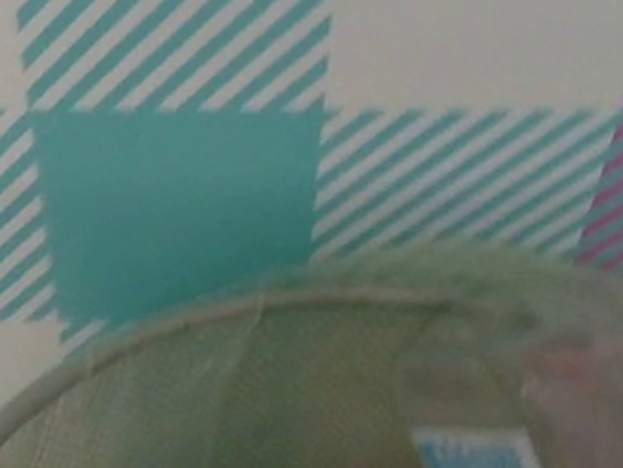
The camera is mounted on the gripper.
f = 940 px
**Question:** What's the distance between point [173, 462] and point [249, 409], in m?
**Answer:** 0.031 metres

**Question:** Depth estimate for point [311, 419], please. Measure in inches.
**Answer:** 13.0 inches

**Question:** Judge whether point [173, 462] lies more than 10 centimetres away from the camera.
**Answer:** yes

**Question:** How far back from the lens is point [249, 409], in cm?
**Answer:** 31.4 centimetres

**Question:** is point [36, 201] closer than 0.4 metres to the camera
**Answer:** yes

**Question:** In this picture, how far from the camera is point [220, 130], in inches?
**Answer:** 11.1 inches

